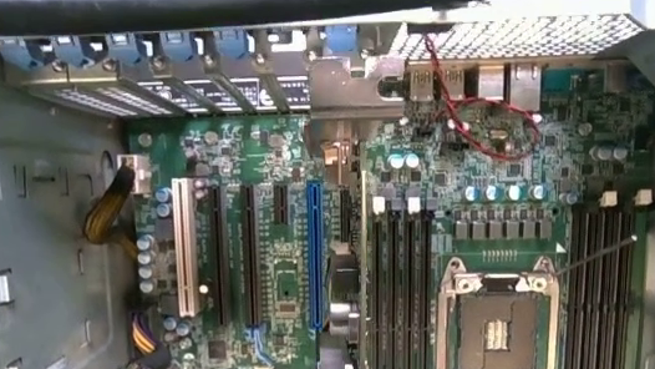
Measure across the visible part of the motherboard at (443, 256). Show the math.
Real size ≈ 32.1 cm
Endpoints: (137, 233), (642, 272)
Size in pixels = √((642 − 137)² + (272 − 233)²) = 507 px
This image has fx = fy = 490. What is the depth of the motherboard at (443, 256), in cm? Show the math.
Distance = focal length × real size ÷ size in pixels = 490 × 32.1 ÷ 507 = 31.0 cm
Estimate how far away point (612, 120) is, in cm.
29.4
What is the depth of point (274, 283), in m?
0.315
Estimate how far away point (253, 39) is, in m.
0.187
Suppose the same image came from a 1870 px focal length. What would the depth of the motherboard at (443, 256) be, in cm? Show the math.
Distance = focal length × real size ÷ size in pixels = 1870 × 32.1 ÷ 507 = 118.4 cm
